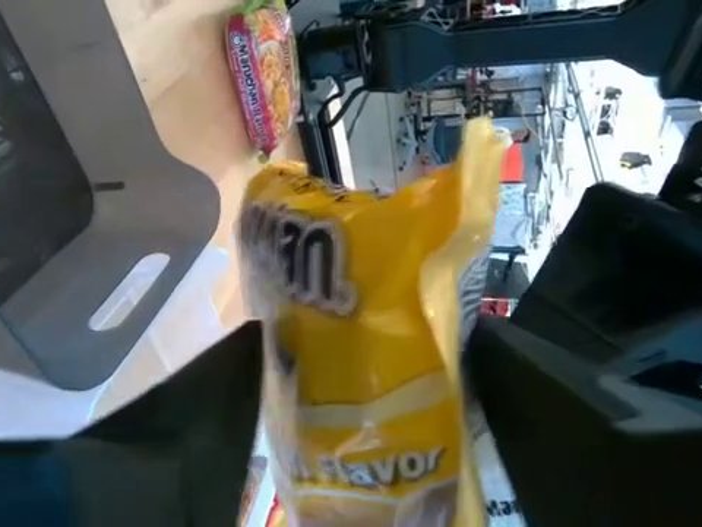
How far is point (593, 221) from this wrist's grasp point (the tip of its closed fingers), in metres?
0.096

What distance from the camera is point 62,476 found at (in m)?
0.034

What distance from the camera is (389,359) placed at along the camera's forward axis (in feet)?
0.287

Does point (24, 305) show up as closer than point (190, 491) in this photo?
No

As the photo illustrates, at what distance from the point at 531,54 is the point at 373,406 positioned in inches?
19.34

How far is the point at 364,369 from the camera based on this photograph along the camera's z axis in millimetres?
88

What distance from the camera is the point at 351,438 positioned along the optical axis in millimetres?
92

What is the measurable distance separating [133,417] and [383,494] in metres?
0.054

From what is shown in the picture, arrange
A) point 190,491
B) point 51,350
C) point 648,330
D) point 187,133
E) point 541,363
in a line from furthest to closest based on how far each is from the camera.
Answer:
point 187,133 > point 51,350 > point 648,330 > point 541,363 > point 190,491

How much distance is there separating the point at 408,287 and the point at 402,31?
0.475 m

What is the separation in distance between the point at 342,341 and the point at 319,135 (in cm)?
54.9

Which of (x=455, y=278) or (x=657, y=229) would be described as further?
(x=657, y=229)

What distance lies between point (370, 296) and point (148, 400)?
0.041 meters

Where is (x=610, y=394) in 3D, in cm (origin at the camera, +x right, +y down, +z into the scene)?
(3.8, 1.9, 7.3)

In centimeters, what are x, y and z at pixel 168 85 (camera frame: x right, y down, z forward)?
(-13.3, -13.0, 33.7)

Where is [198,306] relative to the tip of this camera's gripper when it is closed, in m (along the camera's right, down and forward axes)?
(-0.128, 0.016, 0.273)

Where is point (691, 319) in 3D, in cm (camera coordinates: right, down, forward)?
(9.3, 1.5, 13.7)

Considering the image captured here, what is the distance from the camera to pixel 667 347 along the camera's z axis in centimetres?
13.8

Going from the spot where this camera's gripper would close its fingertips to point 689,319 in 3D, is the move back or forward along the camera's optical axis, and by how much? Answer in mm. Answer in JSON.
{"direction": "forward", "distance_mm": 28}

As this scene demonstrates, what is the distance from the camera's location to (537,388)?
77 millimetres

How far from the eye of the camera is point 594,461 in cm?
6.4

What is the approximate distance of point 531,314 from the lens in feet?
0.490

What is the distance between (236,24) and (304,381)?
15.15 inches

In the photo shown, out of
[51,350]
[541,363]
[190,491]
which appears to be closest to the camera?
[190,491]

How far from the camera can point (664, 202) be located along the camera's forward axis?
6.08 inches

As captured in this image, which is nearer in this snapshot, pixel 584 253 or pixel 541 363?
pixel 541 363

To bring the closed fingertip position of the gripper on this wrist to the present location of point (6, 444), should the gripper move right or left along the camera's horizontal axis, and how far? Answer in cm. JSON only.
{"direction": "left", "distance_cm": 2.8}
